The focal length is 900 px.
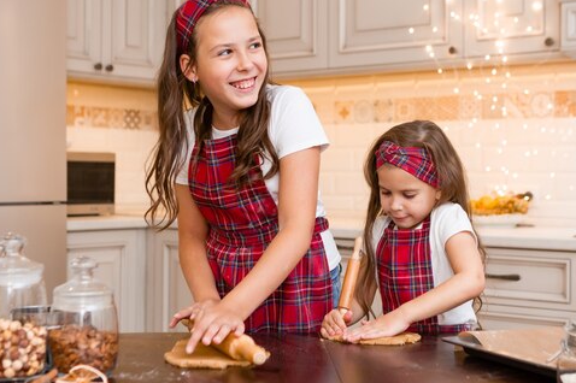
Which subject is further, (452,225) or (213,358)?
(452,225)

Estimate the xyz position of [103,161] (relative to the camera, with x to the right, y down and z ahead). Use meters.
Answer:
(-0.73, -0.12, 3.54)

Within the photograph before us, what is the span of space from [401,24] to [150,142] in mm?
1498

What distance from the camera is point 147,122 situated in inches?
164

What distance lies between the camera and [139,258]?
137 inches

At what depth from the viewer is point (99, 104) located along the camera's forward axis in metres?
3.94

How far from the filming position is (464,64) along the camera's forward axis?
121 inches

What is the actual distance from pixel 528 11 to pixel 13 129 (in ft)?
5.57

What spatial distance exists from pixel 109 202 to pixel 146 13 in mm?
825

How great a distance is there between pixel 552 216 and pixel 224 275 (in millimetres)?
1752

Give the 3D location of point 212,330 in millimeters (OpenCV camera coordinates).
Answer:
(-104, 192, 1246)

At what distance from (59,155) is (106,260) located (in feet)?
1.76

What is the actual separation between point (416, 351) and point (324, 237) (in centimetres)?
58

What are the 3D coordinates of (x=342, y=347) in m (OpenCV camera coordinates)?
(0.08, 0.23, 1.33)

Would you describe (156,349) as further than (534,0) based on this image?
No

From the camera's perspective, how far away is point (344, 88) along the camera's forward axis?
367cm

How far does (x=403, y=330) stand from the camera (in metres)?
1.43

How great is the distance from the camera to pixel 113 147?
13.2 ft

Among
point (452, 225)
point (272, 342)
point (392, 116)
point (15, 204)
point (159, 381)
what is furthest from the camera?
point (392, 116)

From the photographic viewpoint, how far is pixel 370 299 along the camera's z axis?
178cm

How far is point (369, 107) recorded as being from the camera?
360 centimetres

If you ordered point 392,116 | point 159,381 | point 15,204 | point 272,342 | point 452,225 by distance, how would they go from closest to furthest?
point 159,381 → point 272,342 → point 452,225 → point 15,204 → point 392,116

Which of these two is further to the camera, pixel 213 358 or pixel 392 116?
pixel 392 116
